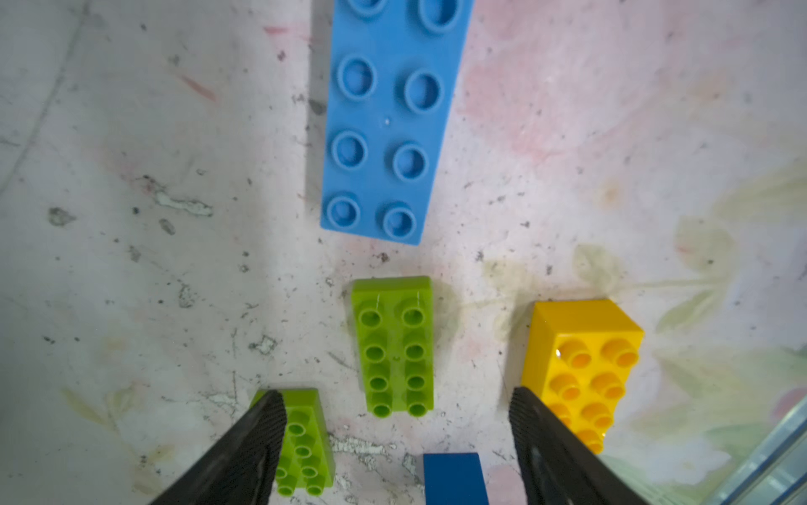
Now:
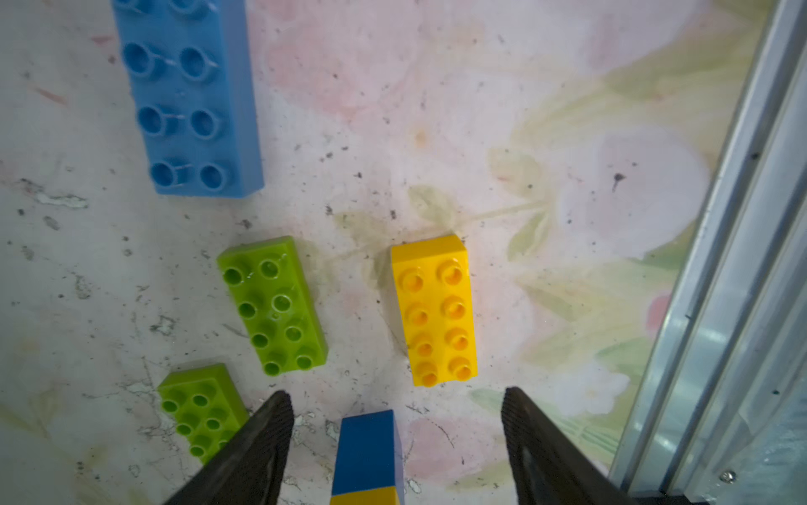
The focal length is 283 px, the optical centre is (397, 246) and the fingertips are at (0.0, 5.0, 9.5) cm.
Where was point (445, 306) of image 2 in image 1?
[599, 384]
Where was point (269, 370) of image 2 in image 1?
[378, 411]
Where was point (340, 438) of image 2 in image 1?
[422, 471]
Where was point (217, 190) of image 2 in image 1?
[401, 238]
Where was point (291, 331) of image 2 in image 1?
[415, 379]
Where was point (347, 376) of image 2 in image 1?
[442, 417]
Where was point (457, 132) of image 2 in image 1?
[654, 194]
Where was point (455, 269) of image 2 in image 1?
[629, 352]
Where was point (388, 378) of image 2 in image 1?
[483, 424]
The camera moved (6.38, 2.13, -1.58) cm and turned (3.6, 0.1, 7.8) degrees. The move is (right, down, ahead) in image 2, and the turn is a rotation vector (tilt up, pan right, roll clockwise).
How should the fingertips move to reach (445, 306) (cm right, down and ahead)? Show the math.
In image 1: (599, 384)
Lens distortion: small
Corrected for the turn = (599, 384) rotated by (-3.6, -0.1, -7.8) degrees = (623, 376)
Shift in x = 623 - 445 = 178 px
Pixels from centre = 623 - 397 = 226 px
Depth = (focal length · move right - pixels from centre · move ahead) / shift = (283 · 6.38 - 226 · (-1.58)) / 178 = (1805.54 - (-357.08)) / 178 = 2162.62 / 178 = 12.1 cm
Right of the camera ≈ 2.0 cm
Down from the camera ≈ 2.4 cm
From the fingertips = (right, down, depth) - fingertips = (2.0, 2.4, 12.1) - (0.0, 5.0, 9.5) = (2.0, -2.6, 2.6) cm
Between the fingers? no
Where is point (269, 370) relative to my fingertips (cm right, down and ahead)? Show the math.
In image 1: (378, 411)
Lens distortion: small
Corrected for the turn = (378, 411) rotated by (-3.6, -0.1, -7.8) degrees = (401, 437)
Shift in x = 401 - 269 = 132 px
Pixels from centre = 401 - 397 = 4 px
Depth = (focal length · move right - pixels from centre · move ahead) / shift = (283 · 6.38 - 4 · (-1.58)) / 132 = (1805.54 - (-6.32)) / 132 = 1811.86 / 132 = 13.7 cm
Right of the camera ≈ -6.3 cm
Down from the camera ≈ 5.7 cm
From the fingertips = (right, down, depth) - fingertips = (-6.3, 5.7, 13.7) - (0.0, 5.0, 9.5) = (-6.3, 0.7, 4.2) cm
Between the fingers? no
